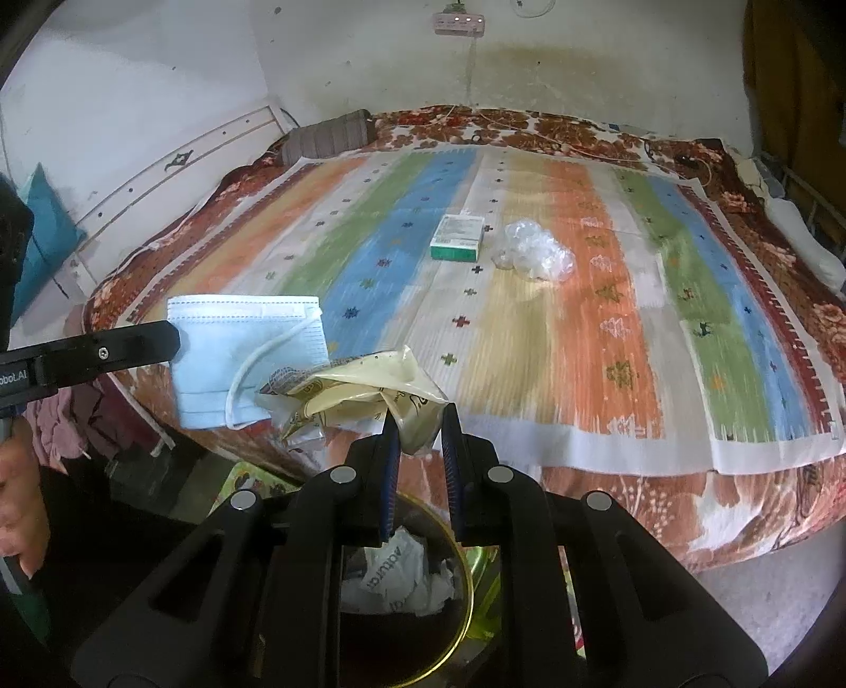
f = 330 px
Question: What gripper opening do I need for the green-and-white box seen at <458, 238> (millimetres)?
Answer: 72 mm.

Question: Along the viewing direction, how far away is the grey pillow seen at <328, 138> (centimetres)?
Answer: 103.9 cm.

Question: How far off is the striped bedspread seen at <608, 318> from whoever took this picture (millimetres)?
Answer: 357 mm.

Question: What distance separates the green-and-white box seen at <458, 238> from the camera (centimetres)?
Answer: 46.3 cm.

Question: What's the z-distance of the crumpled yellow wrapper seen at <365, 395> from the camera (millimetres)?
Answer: 114 mm.

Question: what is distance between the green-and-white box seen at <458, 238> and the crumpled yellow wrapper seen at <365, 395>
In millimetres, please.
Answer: 392 mm.

